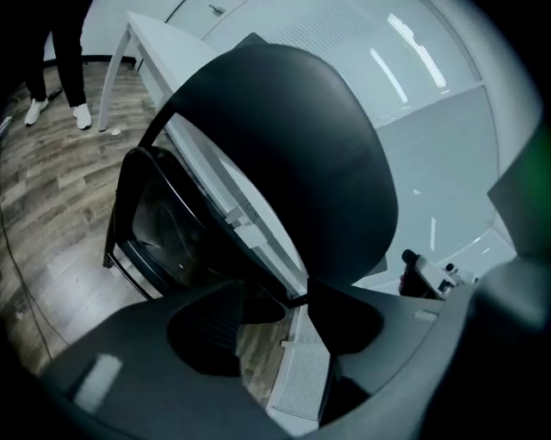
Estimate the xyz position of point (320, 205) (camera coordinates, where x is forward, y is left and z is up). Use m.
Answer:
(0.174, -0.066, 0.018)

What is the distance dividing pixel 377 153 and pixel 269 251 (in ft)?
0.841

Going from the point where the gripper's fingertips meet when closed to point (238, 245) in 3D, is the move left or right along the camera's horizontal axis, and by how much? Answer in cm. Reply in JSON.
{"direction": "left", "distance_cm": 6.1}

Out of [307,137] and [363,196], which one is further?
[363,196]

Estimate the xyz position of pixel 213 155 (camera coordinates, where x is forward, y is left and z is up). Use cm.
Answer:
(19.0, 10.0, 10.5)

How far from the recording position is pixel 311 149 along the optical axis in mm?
143

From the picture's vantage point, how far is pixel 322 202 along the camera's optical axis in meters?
0.171

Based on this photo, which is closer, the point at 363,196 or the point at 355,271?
the point at 363,196

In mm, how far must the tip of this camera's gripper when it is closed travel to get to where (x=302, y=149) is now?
145

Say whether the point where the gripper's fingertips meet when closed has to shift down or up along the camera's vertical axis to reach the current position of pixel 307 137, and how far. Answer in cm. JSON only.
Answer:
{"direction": "up", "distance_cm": 15.0}

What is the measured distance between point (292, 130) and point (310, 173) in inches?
2.26

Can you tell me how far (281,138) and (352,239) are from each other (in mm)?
179

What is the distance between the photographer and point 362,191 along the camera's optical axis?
15.4 cm

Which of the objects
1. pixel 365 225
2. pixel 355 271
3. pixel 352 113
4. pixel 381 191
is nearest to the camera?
pixel 352 113

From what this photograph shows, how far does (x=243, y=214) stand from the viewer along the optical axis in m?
0.252

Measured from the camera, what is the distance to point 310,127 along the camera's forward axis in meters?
0.130

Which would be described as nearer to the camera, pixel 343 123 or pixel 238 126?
pixel 343 123

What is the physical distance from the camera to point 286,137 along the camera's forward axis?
141mm

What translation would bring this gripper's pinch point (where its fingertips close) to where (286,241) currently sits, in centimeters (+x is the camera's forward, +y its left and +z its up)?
(11.8, -1.5, 1.1)

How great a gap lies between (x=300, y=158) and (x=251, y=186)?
0.084 metres

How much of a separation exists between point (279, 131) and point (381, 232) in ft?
0.701

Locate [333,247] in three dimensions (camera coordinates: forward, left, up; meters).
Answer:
(0.197, -0.098, -0.047)

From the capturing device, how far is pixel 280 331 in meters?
0.971

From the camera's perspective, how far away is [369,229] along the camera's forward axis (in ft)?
0.571

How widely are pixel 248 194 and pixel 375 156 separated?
189 millimetres

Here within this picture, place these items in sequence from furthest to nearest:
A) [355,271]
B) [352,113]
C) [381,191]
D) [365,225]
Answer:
[355,271], [365,225], [381,191], [352,113]

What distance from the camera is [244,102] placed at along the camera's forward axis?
12.3 cm
